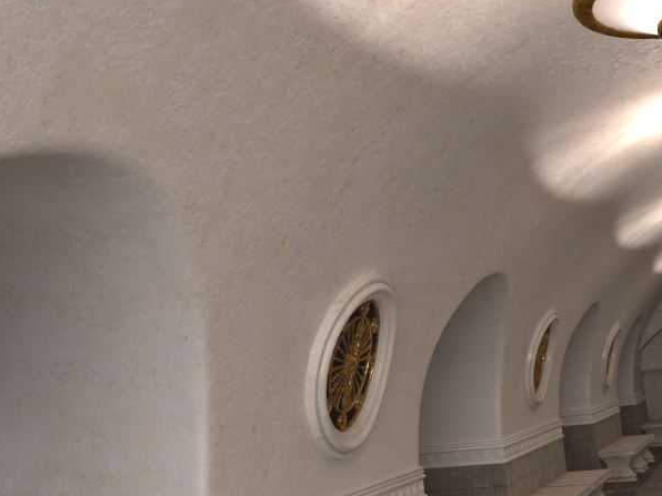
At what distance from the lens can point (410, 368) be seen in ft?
25.3

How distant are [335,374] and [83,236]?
231 cm

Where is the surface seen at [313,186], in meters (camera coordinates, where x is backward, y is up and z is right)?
(-5.24, 0.32, -0.09)

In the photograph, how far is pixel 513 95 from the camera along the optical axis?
628 centimetres

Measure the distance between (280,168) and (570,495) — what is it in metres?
7.27

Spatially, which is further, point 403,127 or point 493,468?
point 493,468

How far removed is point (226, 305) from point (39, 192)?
1.15 metres

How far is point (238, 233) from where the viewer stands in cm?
482

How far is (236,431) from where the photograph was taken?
207 inches

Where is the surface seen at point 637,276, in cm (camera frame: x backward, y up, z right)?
(-1625, -49, 516)

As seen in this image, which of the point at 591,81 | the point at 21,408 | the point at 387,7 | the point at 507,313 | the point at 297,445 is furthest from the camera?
the point at 507,313

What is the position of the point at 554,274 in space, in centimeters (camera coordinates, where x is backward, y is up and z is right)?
(-1116, -31, 257)

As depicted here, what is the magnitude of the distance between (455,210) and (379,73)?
2.43 m

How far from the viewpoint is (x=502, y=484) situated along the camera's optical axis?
34.0ft

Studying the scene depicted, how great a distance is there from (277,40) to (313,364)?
7.92 feet

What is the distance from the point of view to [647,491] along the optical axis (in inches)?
558

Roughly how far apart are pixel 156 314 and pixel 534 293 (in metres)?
6.69

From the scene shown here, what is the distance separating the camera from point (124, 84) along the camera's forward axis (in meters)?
3.63

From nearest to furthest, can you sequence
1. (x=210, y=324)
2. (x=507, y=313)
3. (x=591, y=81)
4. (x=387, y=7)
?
(x=387, y=7) → (x=210, y=324) → (x=591, y=81) → (x=507, y=313)

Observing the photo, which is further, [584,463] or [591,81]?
[584,463]

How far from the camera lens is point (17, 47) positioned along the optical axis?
10.3ft

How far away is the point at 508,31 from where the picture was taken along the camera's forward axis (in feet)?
17.7

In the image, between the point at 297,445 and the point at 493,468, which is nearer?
the point at 297,445
